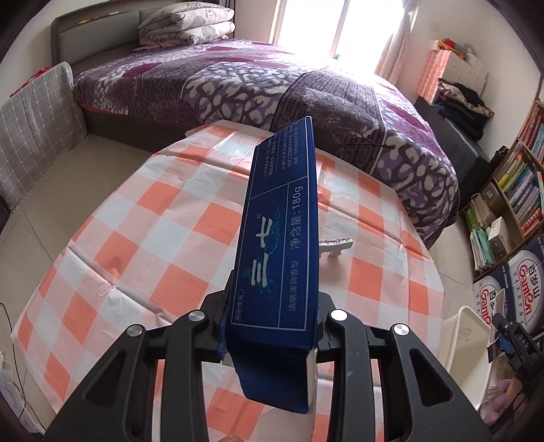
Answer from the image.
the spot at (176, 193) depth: 30.3 centimetres
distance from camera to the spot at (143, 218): 26.9 centimetres
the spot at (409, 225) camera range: 37.5 centimetres
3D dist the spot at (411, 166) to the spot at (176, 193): 50.3 centimetres
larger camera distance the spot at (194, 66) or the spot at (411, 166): the spot at (194, 66)
